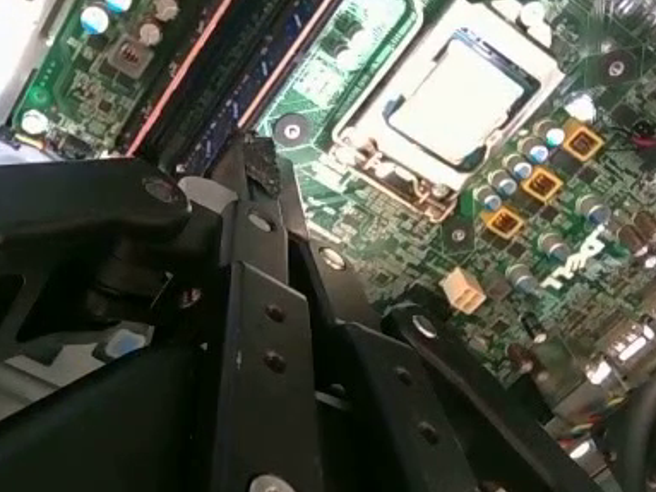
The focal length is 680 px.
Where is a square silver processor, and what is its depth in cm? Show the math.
Pixel: (468, 78)
Opposite edges: (369, 178), (519, 25)
Apparent size = √((519 - 369)² + (178 - 25)²) = 214 px
True size ≈ 6.7 cm
Depth = focal length · true size / apparent size = 680 · 6.7 / 214 = 21.3 cm
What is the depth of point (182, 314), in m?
0.10
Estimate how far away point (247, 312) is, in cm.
8.9
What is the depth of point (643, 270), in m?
0.26
